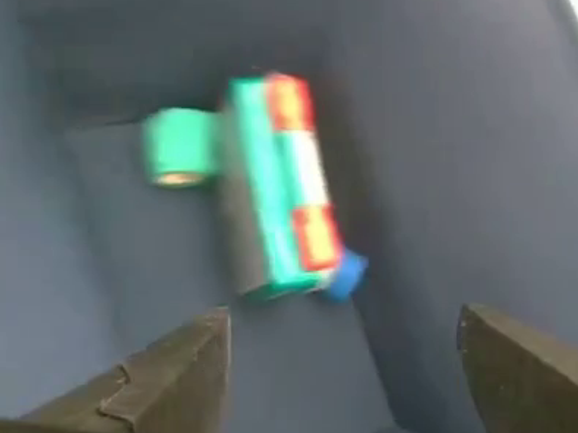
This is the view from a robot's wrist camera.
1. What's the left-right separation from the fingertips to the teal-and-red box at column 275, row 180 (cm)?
left 2.7cm
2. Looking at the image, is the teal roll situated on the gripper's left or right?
left
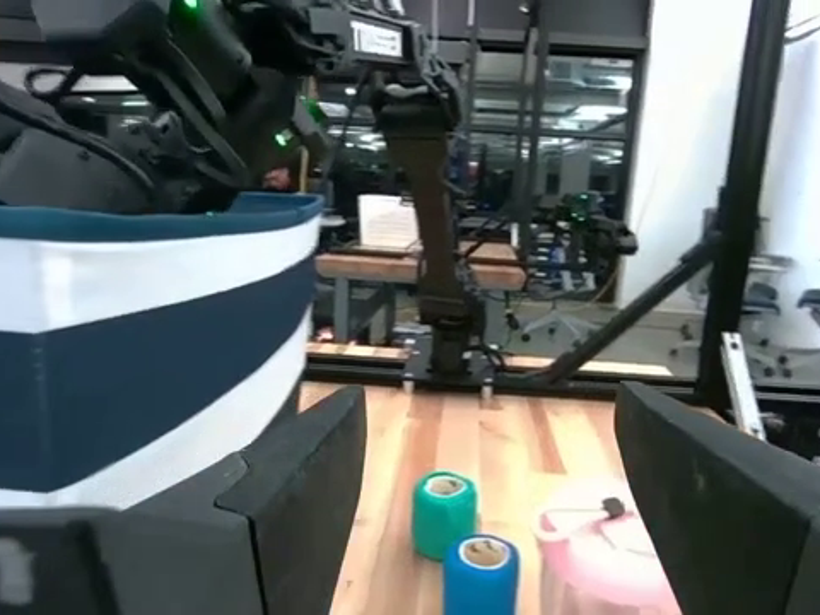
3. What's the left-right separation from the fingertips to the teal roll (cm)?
left 1.1cm
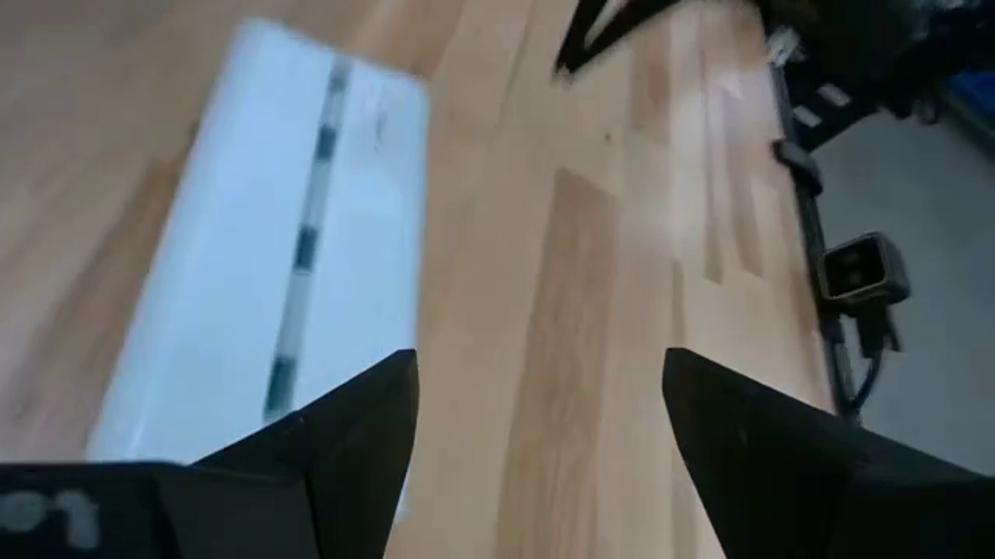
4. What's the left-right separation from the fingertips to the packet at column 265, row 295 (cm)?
left 8.7cm
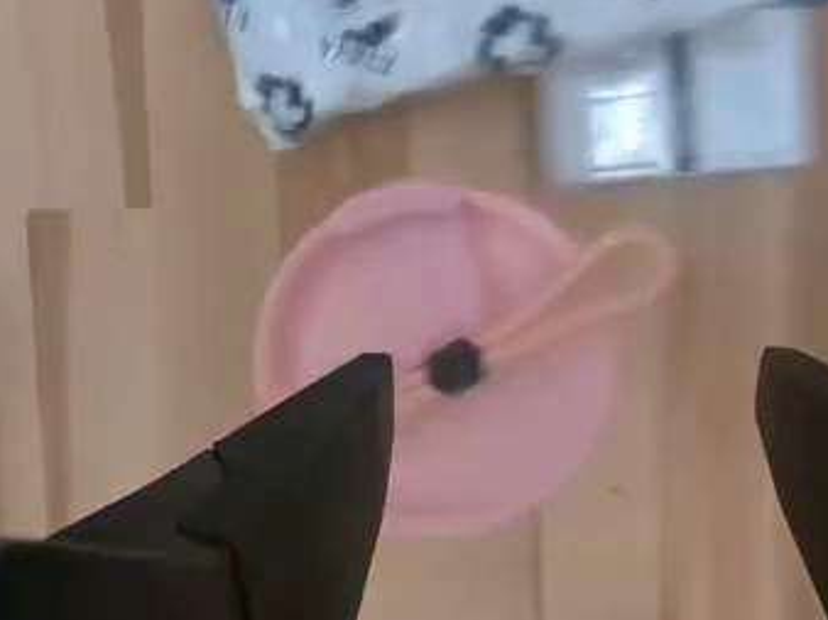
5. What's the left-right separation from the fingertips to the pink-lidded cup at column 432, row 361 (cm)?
left 2.7cm
